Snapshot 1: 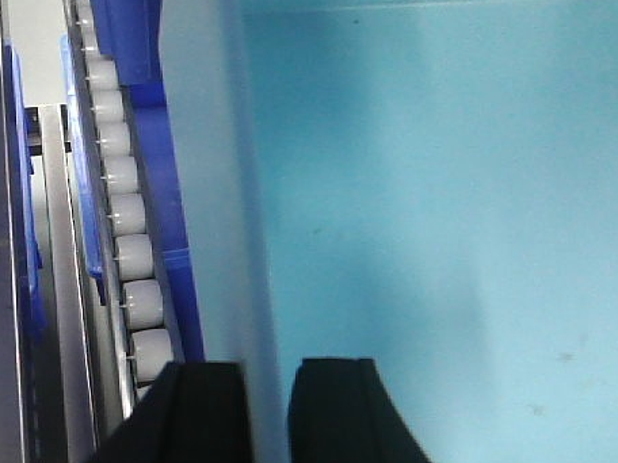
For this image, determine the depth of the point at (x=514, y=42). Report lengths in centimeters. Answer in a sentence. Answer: In camera coordinates, the point at (x=514, y=42) has a depth of 23.8 cm.
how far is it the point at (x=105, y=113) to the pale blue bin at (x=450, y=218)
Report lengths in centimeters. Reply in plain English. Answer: Straight-line distance, the point at (x=105, y=113) to the pale blue bin at (x=450, y=218): 34.5 cm.
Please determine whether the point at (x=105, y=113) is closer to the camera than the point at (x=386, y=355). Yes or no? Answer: no
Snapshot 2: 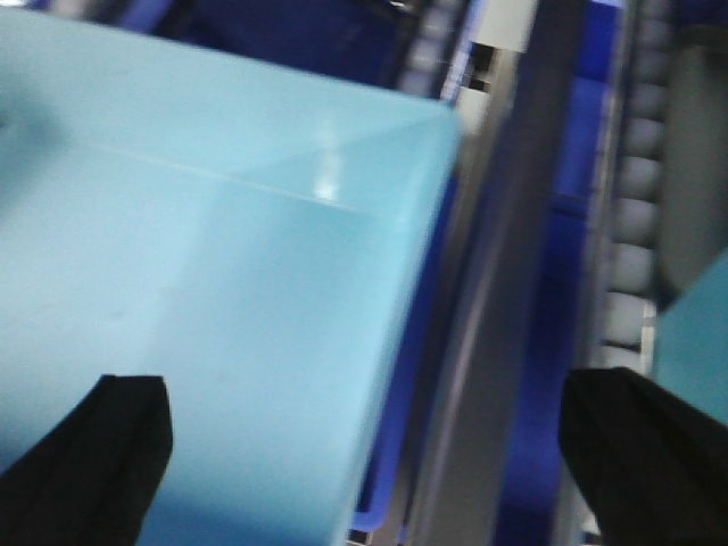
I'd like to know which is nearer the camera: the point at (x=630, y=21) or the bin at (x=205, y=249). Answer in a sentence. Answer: Checking the point at (x=630, y=21) against the bin at (x=205, y=249), the one with less depth is the bin at (x=205, y=249).
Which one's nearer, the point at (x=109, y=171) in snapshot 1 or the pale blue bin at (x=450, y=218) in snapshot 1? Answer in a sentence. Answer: Between the pale blue bin at (x=450, y=218) in snapshot 1 and the point at (x=109, y=171) in snapshot 1, the nearer to the camera turns out to be the pale blue bin at (x=450, y=218) in snapshot 1.
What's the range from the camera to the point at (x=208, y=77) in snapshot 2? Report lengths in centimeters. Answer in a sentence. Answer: The range from the camera to the point at (x=208, y=77) in snapshot 2 is 29.4 cm.
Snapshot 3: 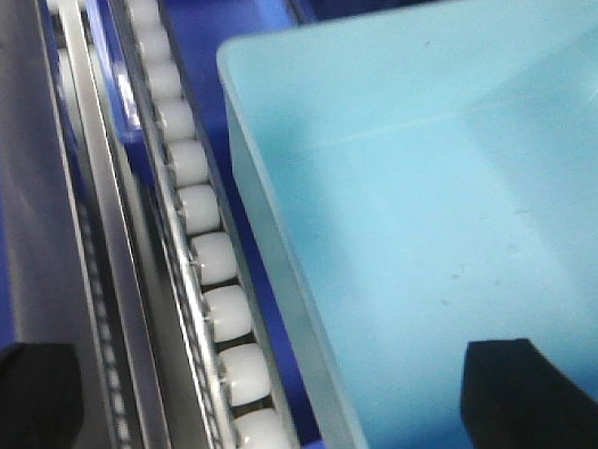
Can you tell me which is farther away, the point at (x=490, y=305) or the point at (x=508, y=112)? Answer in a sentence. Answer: When the point at (x=490, y=305) and the point at (x=508, y=112) are compared by camera distance, the farther is the point at (x=508, y=112).
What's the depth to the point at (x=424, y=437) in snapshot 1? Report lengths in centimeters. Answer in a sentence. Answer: The depth of the point at (x=424, y=437) in snapshot 1 is 21.6 cm.
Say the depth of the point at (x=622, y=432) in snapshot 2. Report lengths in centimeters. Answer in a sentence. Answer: In camera coordinates, the point at (x=622, y=432) in snapshot 2 has a depth of 9.2 cm.
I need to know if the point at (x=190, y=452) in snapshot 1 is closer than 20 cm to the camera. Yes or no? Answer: yes
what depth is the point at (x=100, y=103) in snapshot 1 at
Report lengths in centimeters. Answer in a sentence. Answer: From the look of it, the point at (x=100, y=103) in snapshot 1 is 49.6 cm from the camera.
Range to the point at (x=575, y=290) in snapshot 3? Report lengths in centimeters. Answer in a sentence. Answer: Seen from the camera, the point at (x=575, y=290) in snapshot 3 lies at a depth of 34.1 cm.
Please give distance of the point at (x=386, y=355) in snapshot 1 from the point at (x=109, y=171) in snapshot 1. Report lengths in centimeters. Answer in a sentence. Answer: The 3D distance between the point at (x=386, y=355) in snapshot 1 and the point at (x=109, y=171) in snapshot 1 comes to 30.4 cm.
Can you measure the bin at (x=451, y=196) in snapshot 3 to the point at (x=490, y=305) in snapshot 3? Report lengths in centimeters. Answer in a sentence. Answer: The distance from the bin at (x=451, y=196) in snapshot 3 to the point at (x=490, y=305) in snapshot 3 is 7.1 cm.
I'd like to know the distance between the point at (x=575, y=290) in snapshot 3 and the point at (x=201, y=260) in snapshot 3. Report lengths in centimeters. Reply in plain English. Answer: Straight-line distance, the point at (x=575, y=290) in snapshot 3 to the point at (x=201, y=260) in snapshot 3: 21.8 cm.
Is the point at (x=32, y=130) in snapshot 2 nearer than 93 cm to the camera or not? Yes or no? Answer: yes
